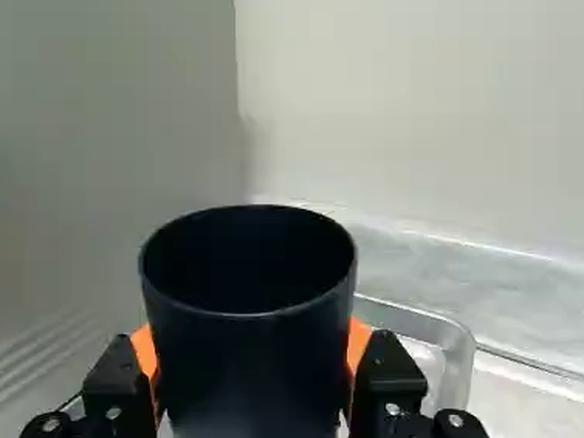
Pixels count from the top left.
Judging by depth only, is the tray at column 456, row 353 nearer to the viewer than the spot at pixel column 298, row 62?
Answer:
yes
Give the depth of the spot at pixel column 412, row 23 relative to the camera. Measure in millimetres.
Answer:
341 mm
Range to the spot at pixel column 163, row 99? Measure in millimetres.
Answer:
272 mm
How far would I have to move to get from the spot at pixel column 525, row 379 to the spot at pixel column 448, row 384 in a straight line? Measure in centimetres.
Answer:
7.5 cm
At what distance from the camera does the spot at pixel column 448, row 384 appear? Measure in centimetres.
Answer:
29.9 cm
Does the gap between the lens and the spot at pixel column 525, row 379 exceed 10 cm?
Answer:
yes
